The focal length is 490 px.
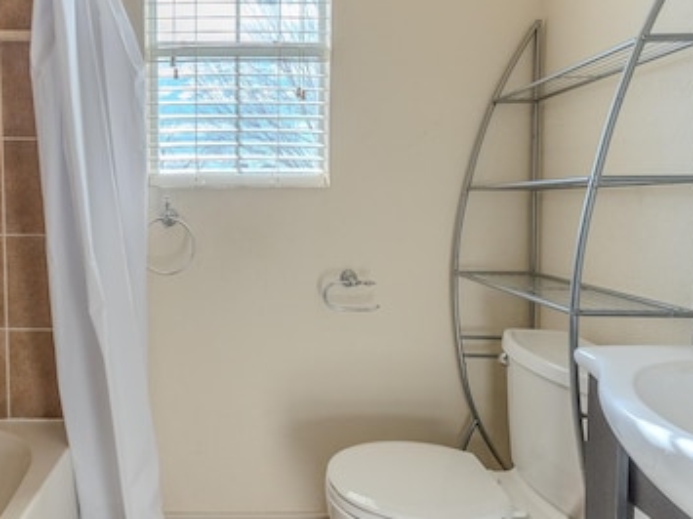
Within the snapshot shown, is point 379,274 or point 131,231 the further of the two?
point 379,274

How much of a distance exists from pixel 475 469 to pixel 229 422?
74cm

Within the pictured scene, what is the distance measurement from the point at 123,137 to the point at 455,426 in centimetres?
138

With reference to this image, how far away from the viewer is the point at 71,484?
1343mm

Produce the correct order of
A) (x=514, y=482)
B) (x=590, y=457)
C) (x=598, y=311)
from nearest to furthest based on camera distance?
1. (x=590, y=457)
2. (x=598, y=311)
3. (x=514, y=482)

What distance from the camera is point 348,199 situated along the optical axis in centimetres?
159

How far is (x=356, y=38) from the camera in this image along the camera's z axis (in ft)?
5.02

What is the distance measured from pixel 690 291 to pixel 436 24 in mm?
976

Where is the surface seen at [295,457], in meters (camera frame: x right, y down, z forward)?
(-0.19, 0.64, 1.68)

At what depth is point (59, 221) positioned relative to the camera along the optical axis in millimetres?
1197

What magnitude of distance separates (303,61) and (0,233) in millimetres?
1098

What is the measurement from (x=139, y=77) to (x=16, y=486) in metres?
1.21

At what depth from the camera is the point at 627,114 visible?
1.33 m

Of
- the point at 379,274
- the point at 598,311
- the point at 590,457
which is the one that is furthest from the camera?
the point at 379,274

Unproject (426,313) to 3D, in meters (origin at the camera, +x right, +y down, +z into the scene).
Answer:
(0.23, 0.16, 1.69)

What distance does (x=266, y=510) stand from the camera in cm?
168

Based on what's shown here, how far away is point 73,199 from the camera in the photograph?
1.19m

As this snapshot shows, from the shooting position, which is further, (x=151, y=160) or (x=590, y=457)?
(x=151, y=160)

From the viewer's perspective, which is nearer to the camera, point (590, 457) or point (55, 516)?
point (590, 457)

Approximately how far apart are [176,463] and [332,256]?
0.85 m

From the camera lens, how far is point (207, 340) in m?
1.57

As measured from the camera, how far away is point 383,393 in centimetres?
170

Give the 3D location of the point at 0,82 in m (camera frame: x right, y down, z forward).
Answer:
(-1.06, -0.54, 1.29)
